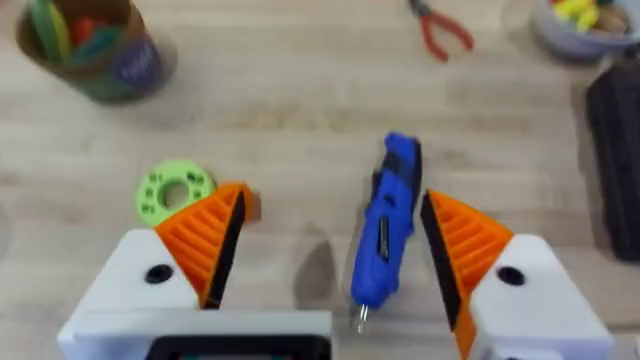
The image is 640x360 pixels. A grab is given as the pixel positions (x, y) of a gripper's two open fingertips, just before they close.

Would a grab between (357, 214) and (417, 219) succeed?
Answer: Yes

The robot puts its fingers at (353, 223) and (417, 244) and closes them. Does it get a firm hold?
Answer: Yes

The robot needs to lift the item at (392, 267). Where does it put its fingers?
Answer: [[355, 212], [423, 226]]

